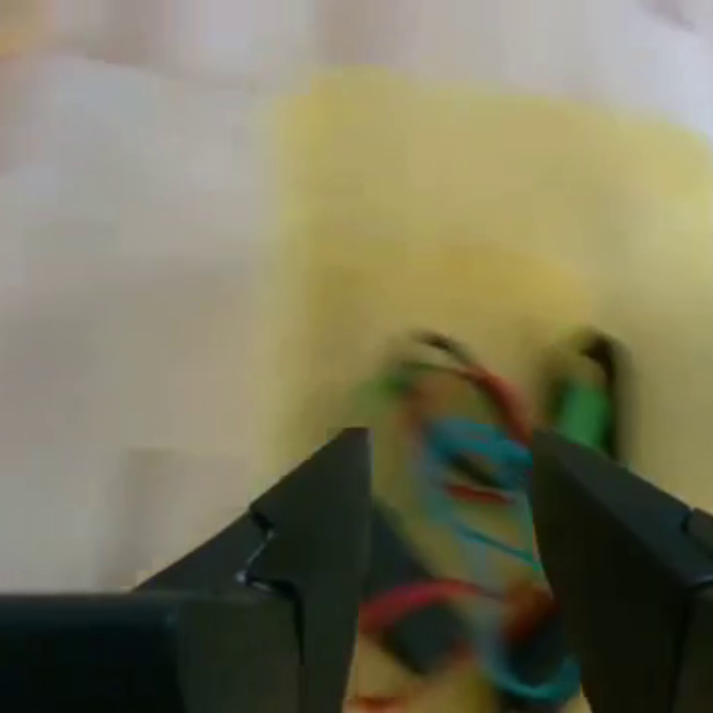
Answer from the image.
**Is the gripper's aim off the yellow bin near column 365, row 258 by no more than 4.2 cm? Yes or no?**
Yes

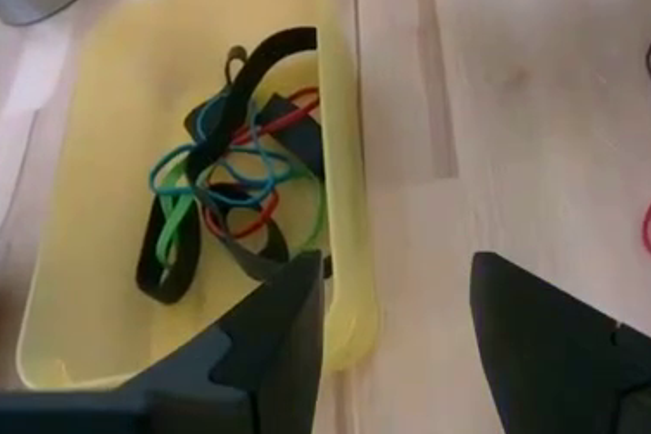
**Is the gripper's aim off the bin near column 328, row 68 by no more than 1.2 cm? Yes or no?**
No

